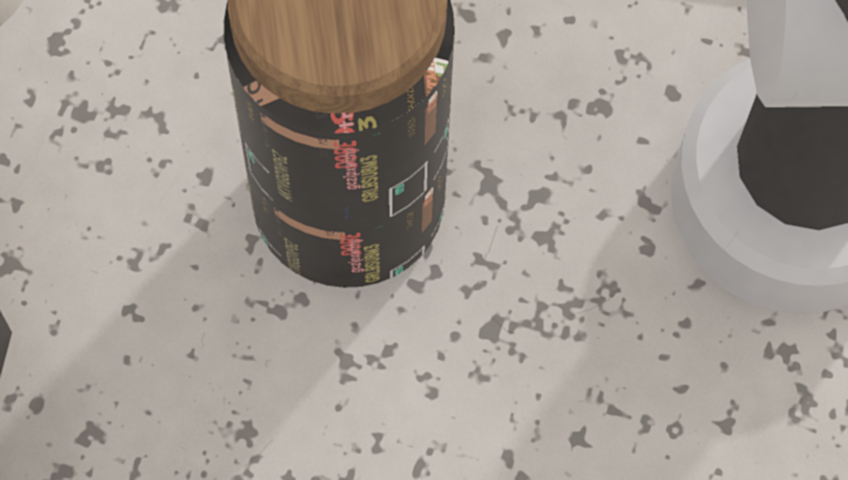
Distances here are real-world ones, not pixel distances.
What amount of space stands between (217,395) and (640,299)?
135 millimetres

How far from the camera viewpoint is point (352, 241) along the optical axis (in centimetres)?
65.7

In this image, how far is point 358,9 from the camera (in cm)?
56.9

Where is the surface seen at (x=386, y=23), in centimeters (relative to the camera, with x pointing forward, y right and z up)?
(56.7, -1.0, 5.5)

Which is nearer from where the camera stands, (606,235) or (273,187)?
(273,187)

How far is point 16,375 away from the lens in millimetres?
691

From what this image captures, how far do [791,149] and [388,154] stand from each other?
0.383 ft

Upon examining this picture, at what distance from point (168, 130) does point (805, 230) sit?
20.5 centimetres

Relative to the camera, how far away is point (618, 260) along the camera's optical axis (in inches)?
27.82

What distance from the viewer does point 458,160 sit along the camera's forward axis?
28.25 inches

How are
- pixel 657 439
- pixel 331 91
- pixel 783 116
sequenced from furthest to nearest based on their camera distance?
pixel 657 439 > pixel 783 116 > pixel 331 91

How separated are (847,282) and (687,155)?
62 millimetres

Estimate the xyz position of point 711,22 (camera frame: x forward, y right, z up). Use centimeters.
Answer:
(73.5, 9.5, 7.2)

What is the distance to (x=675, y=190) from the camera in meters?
0.70

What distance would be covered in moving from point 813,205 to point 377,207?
129mm

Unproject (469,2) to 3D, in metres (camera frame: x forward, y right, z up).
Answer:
(0.737, 0.015, 0.078)

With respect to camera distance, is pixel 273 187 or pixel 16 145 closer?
pixel 273 187

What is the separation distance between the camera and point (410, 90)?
580 mm

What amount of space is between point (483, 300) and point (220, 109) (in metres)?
0.11

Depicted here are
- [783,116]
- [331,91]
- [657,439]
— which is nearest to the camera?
[331,91]

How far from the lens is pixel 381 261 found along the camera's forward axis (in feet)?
2.23

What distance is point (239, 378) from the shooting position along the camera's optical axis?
69.2 centimetres
